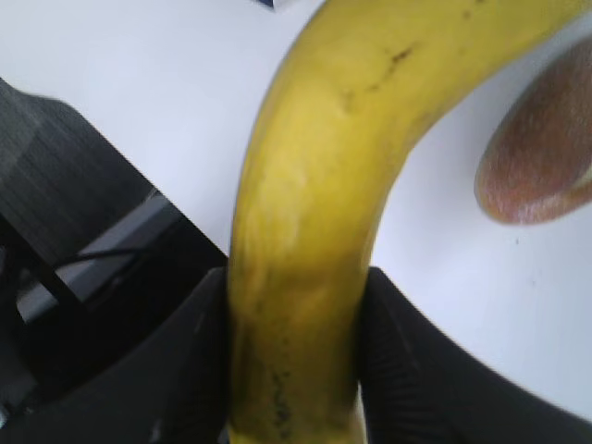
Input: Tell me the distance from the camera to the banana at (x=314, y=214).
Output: About 3.6 in.
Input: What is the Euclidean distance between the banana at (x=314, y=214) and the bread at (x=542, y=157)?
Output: About 7.3 in.
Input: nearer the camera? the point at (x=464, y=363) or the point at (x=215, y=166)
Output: The point at (x=464, y=363).
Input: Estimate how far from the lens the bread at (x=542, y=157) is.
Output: About 9.1 in.
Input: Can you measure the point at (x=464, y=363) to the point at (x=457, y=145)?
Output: About 9.4 in.
